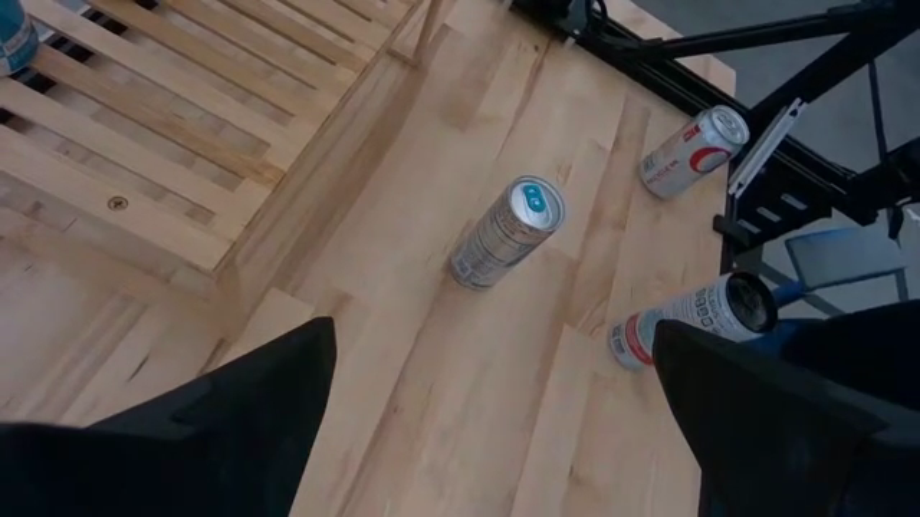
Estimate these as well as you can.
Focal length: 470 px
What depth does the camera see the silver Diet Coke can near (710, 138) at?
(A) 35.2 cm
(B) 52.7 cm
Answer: (B)
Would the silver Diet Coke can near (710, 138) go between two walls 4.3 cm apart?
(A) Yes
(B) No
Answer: (B)
